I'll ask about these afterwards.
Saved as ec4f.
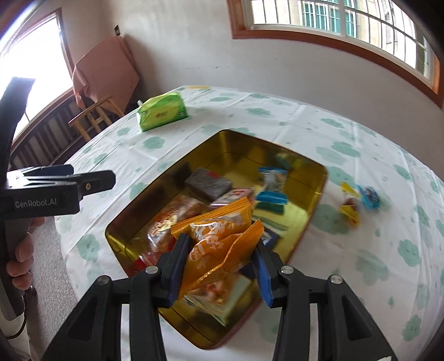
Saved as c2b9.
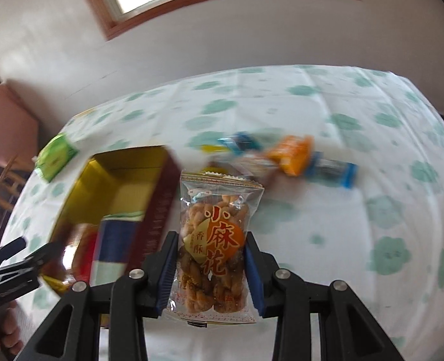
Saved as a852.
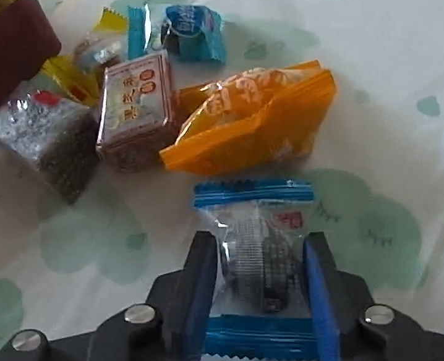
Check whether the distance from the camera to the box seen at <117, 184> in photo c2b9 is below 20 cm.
Nope.
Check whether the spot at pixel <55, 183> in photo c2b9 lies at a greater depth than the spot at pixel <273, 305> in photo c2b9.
Yep.
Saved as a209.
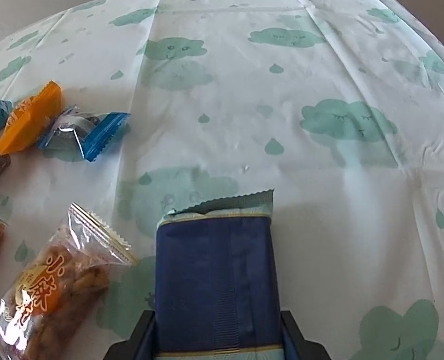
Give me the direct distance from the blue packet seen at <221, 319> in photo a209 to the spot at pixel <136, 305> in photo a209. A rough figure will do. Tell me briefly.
5 cm or so.
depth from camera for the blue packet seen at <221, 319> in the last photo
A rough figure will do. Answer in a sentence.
I'd estimate 10 cm.
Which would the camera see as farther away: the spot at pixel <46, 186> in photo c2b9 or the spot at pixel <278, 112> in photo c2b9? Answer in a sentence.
The spot at pixel <46, 186> in photo c2b9 lies farther out.
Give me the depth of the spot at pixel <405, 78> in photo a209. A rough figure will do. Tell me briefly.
Estimated at 22 cm.
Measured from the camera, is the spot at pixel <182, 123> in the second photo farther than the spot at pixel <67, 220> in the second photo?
Yep.
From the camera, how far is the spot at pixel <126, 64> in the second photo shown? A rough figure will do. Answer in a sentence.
The spot at pixel <126, 64> in the second photo shown sits about 105 cm away.
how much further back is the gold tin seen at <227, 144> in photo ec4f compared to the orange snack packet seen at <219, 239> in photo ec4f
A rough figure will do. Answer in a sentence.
The gold tin seen at <227, 144> in photo ec4f sits 18 cm further back.
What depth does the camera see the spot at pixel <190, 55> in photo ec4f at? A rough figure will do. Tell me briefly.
Somewhere near 117 cm.
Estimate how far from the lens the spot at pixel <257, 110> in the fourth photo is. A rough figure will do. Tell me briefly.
19 cm or so.
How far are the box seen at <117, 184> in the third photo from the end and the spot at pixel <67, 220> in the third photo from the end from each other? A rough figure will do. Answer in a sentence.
They're about 11 cm apart.
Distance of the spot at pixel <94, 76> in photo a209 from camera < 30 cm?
Yep.
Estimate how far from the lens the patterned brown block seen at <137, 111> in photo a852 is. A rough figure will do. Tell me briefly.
Estimated at 15 cm.
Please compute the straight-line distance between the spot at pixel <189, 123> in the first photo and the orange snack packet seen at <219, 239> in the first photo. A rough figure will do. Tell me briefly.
Estimated: 36 cm.
